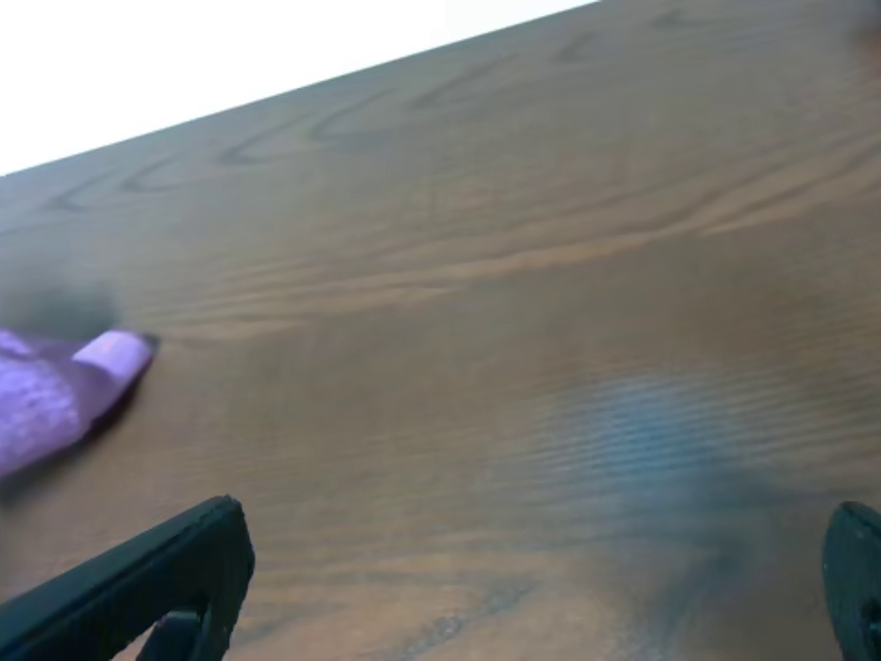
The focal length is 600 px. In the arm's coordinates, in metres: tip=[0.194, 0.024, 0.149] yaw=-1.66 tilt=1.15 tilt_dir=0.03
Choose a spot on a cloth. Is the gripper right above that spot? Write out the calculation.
Cloth: pixel (30, 393)
Spot straight below the gripper: below the image
Error right in the image ≈ -0.307 m
Error up in the image ≈ 0.143 m
Image right, in the arm's axes = (cos(yaw), sin(yaw)) = (cos(-1.66), sin(-1.66)) = (-0.089, -0.996)
Image up, in the arm's axes = (-sin(yaw), cos(yaw)) = (0.996, -0.089)
Move = error right × image right + error up × image up = -0.307 × (-0.089, -0.996) + 0.143 × (0.996, -0.089) = (0.170, 0.293) m
New position = tip + move = (0.194, 0.024) + (0.170, 0.293) = (0.364, 0.317) m
Distance to move = √(0.170² + 0.293²) = 0.339 m
Lined up (within 0.02 m)? 0.339 ≥ 0.02, so no
